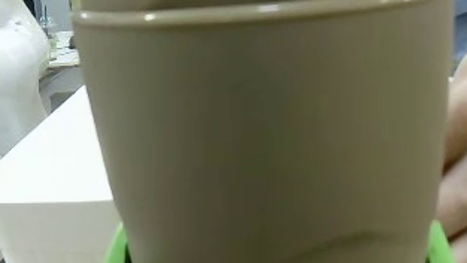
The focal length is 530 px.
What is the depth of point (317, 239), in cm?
8.9
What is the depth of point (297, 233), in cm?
8.9
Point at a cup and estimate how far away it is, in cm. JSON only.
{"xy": [269, 132], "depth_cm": 8.2}
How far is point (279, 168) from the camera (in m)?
0.08
